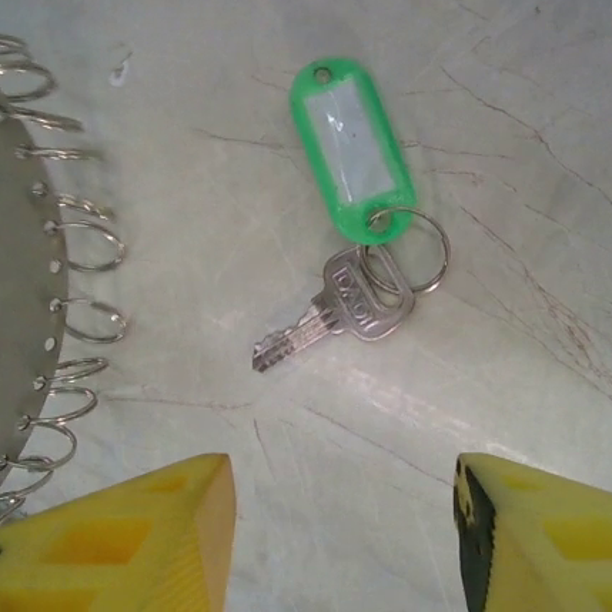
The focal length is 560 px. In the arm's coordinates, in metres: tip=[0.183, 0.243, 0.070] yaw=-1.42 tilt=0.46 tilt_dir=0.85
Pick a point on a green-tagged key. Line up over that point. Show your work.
Green-tagged key: at (354, 213)
Going straight down, the gripper lands at: (410, 378)
Offset right in the picture ≈ -0.012 m
Offset up in the picture ≈ 0.044 m
Picture right, in the arm's axes = (cos(yaw), sin(yaw)) = (cos(-1.42), sin(-1.42)) = (0.150, -0.989)
Picture up, in the arm's axes = (-sin(yaw), cos(yaw)) = (0.989, 0.150)
Move = offset right · picture right + offset up · picture up = -0.012 · (0.150, -0.989) + 0.044 · (0.989, 0.150) = (0.042, 0.018) m
Target = tip + move = (0.183, 0.243) + (0.042, 0.018) = (0.225, 0.261) m
Distance to move = √(0.042² + 0.018²) = 0.046 m
Already lined up (within 0.02 m)? 0.046 ≥ 0.02, so no
